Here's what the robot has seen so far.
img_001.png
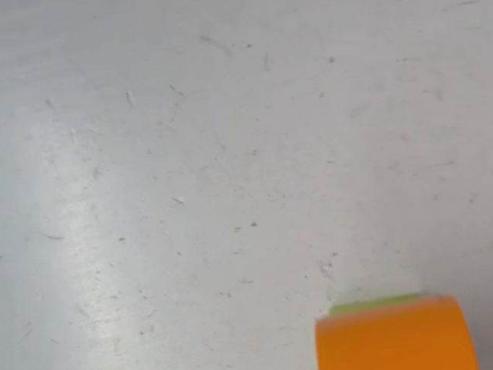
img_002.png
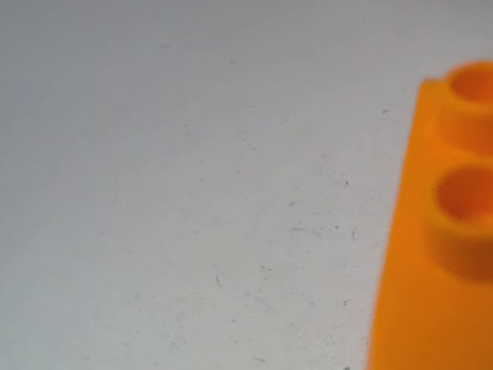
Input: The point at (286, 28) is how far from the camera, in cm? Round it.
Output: 31 centimeters.
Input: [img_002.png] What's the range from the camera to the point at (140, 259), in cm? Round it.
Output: 19 centimeters.
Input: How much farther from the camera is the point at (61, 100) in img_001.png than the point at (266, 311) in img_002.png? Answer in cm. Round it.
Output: 5 centimeters.
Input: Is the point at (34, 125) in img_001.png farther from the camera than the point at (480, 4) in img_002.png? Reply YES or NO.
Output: NO.
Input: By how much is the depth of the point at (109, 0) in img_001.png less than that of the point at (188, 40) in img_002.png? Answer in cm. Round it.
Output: 10 centimeters.
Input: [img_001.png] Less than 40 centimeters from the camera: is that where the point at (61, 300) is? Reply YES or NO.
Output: YES.
